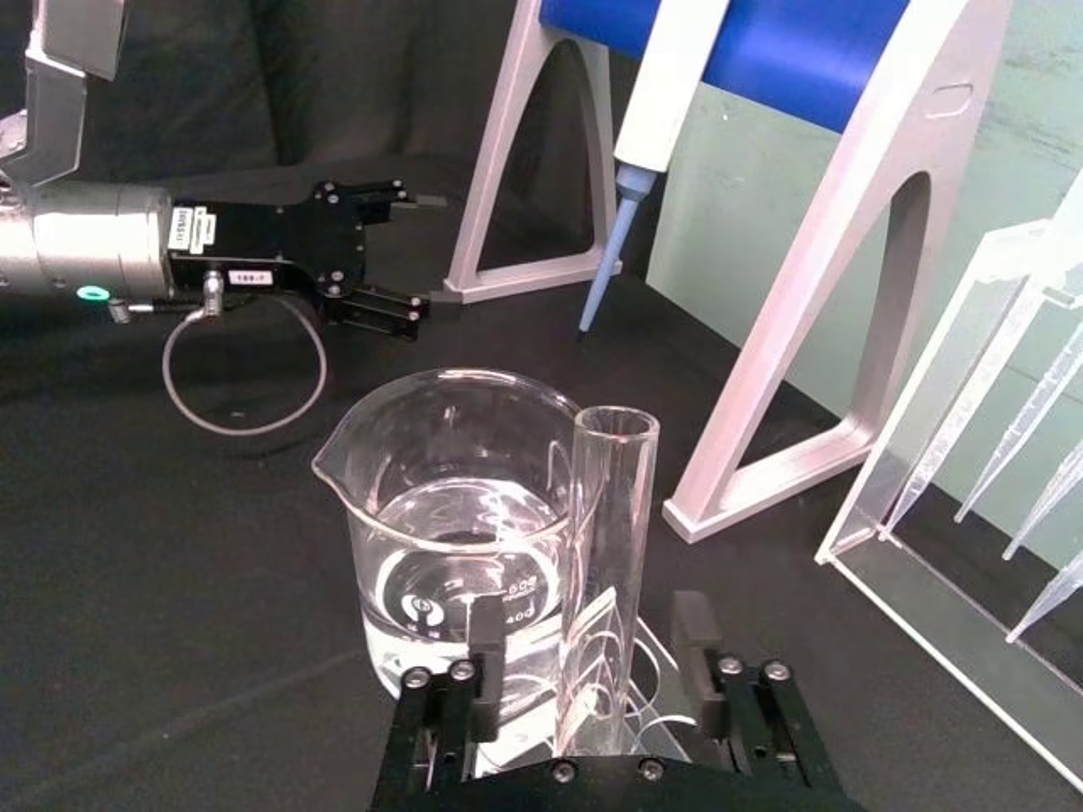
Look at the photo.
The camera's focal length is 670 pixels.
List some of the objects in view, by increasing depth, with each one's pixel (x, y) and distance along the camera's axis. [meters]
- pipette stand: [1022, 271], 0.251 m
- white pipette: [1041, 396], 0.263 m
- glass beaker: [454, 484], 0.285 m

